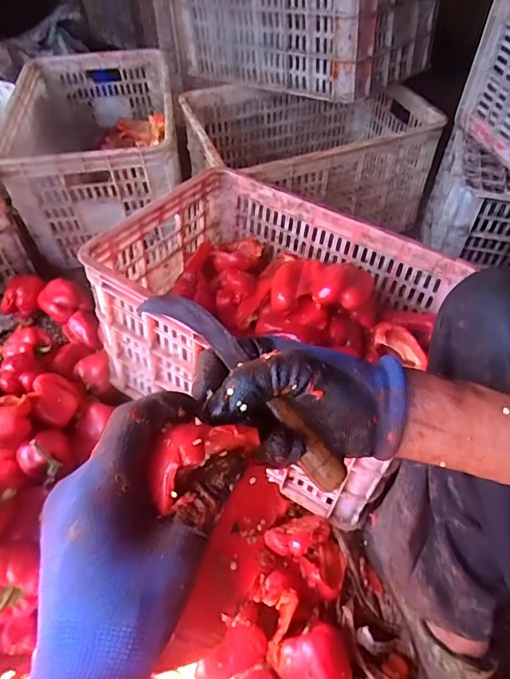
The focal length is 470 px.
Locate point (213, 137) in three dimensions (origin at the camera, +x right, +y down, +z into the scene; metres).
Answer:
(-0.104, -0.520, 1.173)

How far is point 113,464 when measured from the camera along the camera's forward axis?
0.806 feet

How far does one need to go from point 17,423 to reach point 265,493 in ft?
1.73

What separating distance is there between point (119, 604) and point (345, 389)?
168 millimetres

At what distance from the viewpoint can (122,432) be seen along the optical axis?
0.26m

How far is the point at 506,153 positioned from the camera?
2.640 feet

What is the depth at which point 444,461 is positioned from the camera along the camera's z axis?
32.7 cm

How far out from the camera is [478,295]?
39.7cm

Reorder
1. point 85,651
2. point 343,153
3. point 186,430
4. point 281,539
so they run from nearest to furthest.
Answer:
point 85,651 → point 186,430 → point 281,539 → point 343,153

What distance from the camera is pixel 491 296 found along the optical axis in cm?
39.1

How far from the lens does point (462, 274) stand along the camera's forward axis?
709 millimetres

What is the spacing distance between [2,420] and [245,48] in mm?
903

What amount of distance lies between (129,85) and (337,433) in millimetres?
1316

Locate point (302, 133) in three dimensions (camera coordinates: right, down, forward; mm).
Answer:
(133, -576, 1265)

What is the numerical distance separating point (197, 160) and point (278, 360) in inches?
36.44

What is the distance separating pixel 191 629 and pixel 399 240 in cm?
62.7

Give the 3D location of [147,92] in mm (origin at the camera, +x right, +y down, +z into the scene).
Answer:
(-309, -717, 1325)

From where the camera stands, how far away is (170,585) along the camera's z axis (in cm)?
23.9

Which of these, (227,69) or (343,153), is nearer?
(343,153)

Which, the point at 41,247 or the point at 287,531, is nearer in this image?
the point at 287,531

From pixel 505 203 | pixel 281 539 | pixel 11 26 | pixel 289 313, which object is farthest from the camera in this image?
pixel 11 26

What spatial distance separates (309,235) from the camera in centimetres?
83.3

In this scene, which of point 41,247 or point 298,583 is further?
point 41,247
